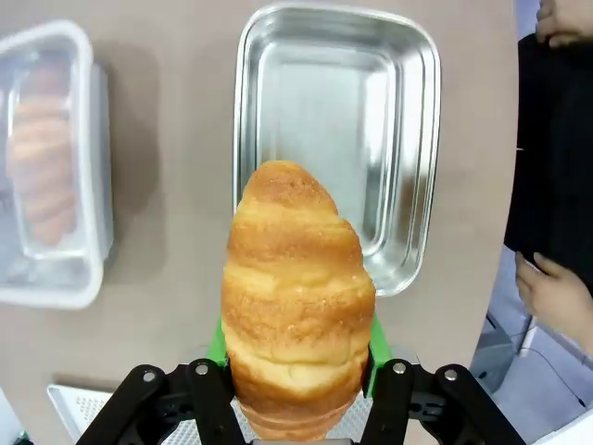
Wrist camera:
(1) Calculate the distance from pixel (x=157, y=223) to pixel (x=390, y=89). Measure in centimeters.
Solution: approx. 20.8 centimetres
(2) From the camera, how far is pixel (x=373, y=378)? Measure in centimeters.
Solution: approx. 10.1 centimetres
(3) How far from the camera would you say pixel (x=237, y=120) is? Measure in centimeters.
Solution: approx. 18.3 centimetres
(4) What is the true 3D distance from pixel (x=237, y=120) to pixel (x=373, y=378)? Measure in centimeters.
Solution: approx. 15.0 centimetres
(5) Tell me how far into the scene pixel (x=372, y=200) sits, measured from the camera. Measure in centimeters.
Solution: approx. 26.1 centimetres
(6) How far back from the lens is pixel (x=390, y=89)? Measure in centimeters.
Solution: approx. 23.2 centimetres
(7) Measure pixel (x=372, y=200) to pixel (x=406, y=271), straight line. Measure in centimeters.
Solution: approx. 6.4 centimetres
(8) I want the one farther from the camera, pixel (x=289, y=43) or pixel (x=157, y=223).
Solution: pixel (x=157, y=223)
